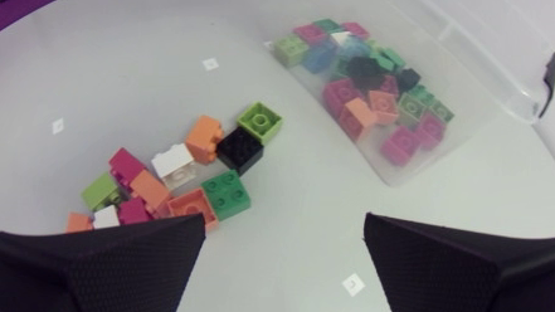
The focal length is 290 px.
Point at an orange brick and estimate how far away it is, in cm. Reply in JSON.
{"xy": [205, 135], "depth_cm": 23.7}
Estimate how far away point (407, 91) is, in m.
0.194
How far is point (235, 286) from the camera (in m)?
0.205
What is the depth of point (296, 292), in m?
0.210
